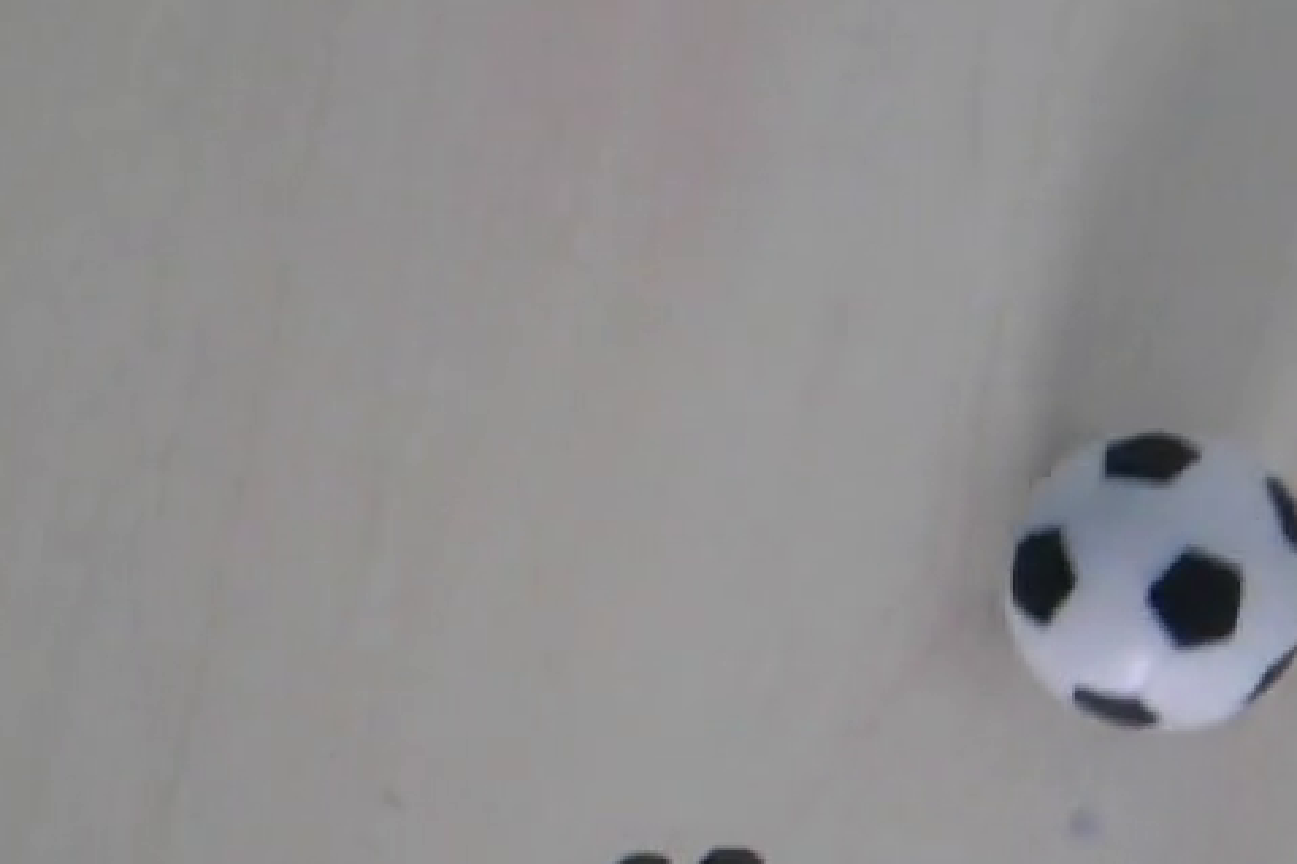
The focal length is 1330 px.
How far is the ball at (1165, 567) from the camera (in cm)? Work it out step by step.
True span ≈ 3.3 cm
Edge pixels: (1135, 726), (1189, 441)
Apparent span = √((1189 - 1135)² + (726 - 441)²) = 290 px
Distance = focal length · true span / apparent span = 1330 · 3.3 / 290 = 15.1 cm
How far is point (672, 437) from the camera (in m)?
0.175
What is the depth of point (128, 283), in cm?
16.6
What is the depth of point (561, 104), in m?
0.169
